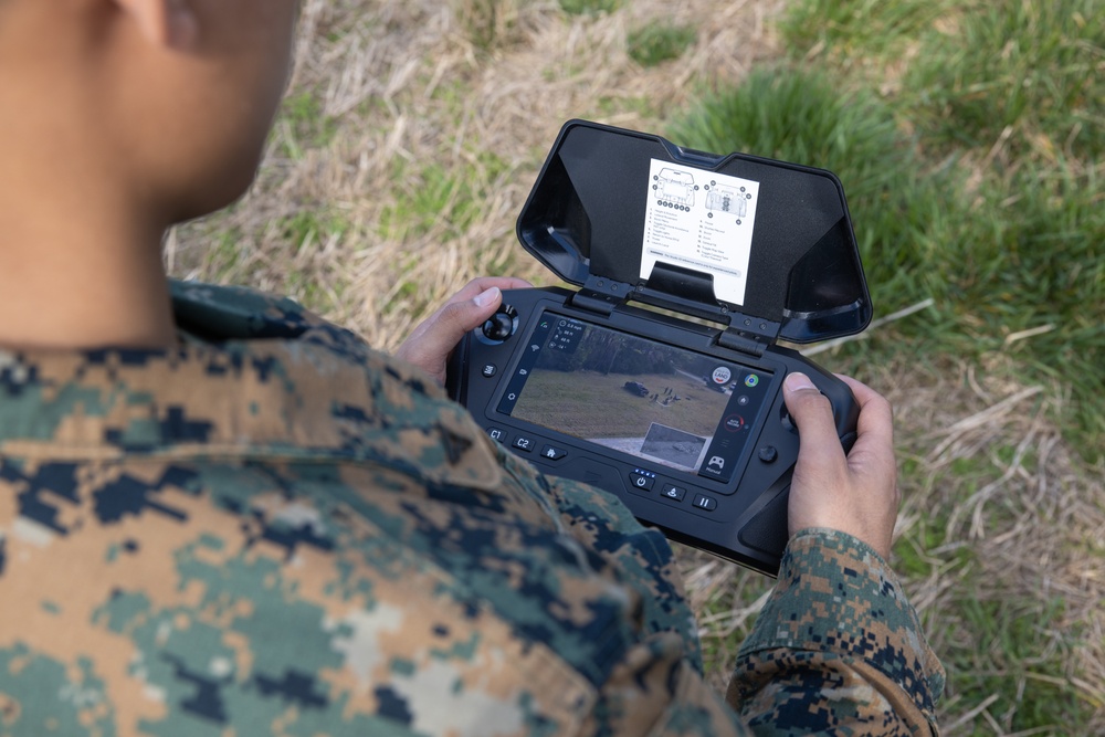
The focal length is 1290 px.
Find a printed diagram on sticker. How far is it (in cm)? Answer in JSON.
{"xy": [701, 224], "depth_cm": 80.6}
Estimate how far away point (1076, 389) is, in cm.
106.2
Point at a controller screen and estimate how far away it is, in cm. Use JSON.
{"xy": [635, 396], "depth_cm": 80.3}
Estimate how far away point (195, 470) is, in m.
0.501
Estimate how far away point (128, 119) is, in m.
0.494
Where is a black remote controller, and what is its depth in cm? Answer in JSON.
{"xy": [669, 333], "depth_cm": 82.1}
